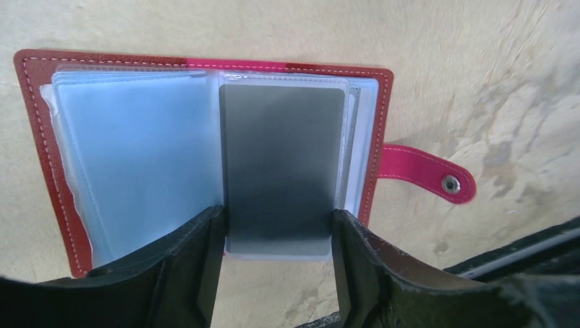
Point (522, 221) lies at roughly 23.7cm from the camera.
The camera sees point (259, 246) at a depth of 15.0cm.
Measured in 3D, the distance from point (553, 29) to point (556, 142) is 8.4cm.
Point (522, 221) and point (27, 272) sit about 32.8cm from each other.
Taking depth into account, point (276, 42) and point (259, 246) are 9.9cm apart.
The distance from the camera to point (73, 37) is 11.3cm.
